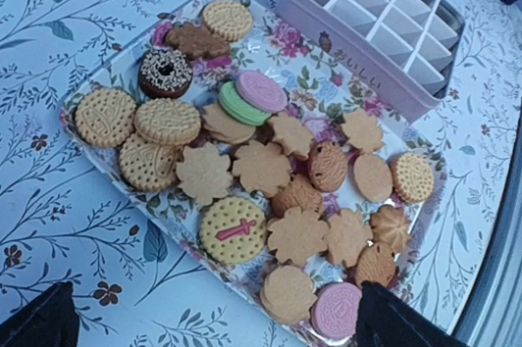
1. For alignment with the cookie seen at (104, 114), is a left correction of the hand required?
yes
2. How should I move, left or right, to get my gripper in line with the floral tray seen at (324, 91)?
right
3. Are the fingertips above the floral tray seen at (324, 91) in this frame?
no
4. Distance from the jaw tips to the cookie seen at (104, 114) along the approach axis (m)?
0.162
